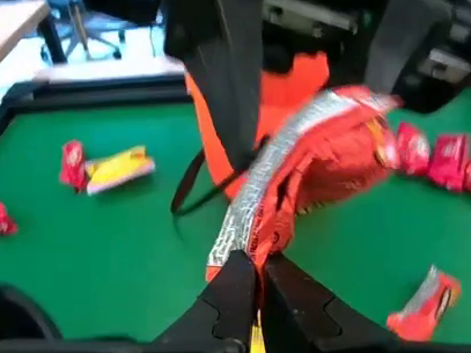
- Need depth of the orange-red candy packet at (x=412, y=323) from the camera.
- 0.273 metres
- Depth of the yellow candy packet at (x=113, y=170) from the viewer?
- 0.425 metres
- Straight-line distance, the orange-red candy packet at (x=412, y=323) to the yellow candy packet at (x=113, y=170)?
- 0.324 metres
